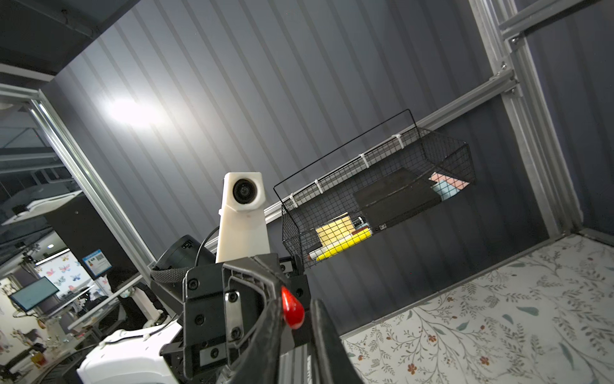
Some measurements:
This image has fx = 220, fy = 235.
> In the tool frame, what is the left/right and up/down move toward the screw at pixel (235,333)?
Move the gripper 3.9 cm to the left and 4.7 cm down.
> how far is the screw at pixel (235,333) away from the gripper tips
Around 6.4 cm to the screw at pixel (235,333).
